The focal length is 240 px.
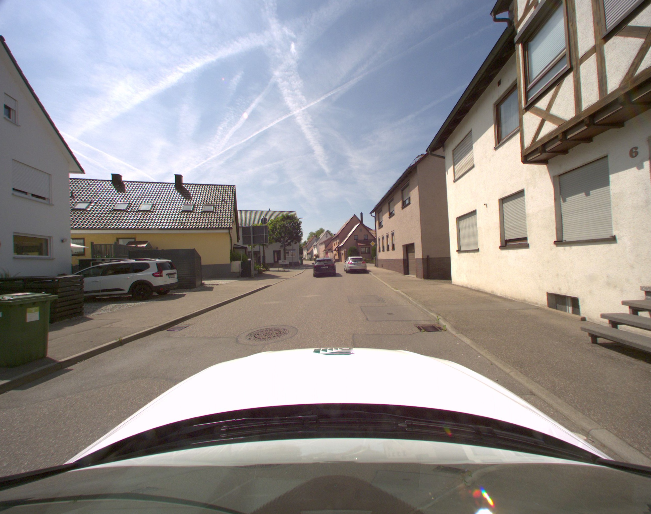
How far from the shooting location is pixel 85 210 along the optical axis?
689 inches

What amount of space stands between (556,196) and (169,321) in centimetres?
943

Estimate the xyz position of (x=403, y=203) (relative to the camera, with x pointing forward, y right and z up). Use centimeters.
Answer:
(1730, 521, 362)

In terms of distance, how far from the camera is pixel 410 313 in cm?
619

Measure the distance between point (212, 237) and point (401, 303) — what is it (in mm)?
16591

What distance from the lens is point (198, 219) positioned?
62.3 feet

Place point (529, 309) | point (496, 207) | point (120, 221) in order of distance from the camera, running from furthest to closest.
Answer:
point (120, 221)
point (496, 207)
point (529, 309)

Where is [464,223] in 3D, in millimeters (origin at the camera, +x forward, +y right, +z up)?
(9660, 5335, 1240)

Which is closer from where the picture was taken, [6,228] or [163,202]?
[6,228]

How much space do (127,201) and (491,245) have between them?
24.1 metres

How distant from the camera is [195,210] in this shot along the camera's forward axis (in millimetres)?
19652

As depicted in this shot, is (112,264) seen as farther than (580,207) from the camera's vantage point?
Yes

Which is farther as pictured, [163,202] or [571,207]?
[163,202]

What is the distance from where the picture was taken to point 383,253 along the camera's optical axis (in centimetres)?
2401

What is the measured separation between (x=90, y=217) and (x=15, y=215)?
28.0 ft

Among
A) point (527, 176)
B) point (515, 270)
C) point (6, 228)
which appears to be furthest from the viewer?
point (6, 228)

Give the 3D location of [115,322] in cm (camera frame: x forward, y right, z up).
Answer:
(631, -555, -172)

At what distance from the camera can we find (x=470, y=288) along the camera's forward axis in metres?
8.86

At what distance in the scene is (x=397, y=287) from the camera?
1058 cm

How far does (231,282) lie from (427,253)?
12278 mm

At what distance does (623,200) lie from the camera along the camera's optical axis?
385cm

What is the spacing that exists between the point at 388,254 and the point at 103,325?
19.3 m

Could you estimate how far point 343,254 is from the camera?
51561mm
